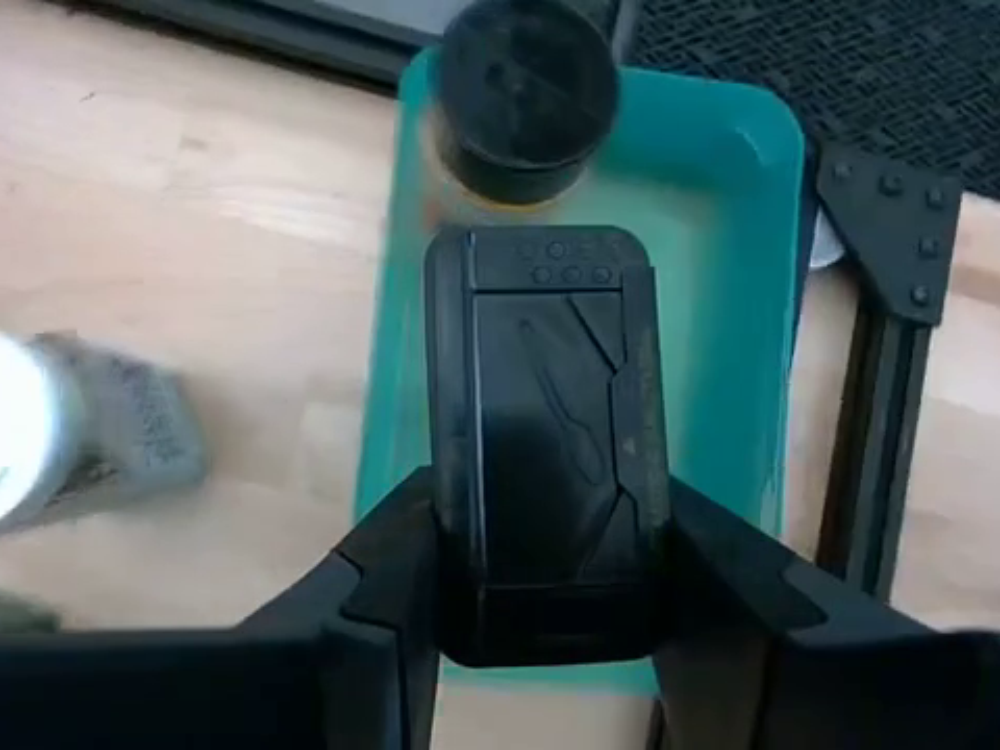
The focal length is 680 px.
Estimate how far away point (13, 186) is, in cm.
24.5
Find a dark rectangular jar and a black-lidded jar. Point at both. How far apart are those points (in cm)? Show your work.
Dark rectangular jar: pixel (544, 428), depth ≈ 8.6 cm
Black-lidded jar: pixel (526, 94), depth ≈ 15.2 cm
Gap across the image ≈ 7.0 cm
Depth gap = 15.2 - 8.6 = 6.6 cm
Total distance = √(gap across the image² + depth gap²) = √(7.0² + 6.6²) = 9.6 cm
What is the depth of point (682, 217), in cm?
27.0
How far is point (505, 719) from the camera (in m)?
0.247
